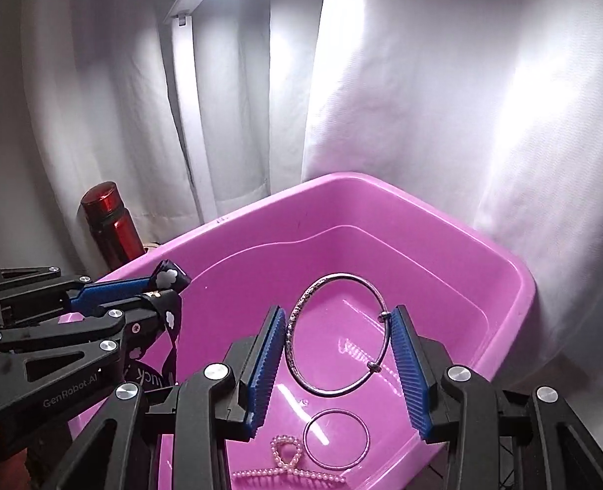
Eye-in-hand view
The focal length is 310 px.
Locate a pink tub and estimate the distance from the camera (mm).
x=508, y=283, 214 mm
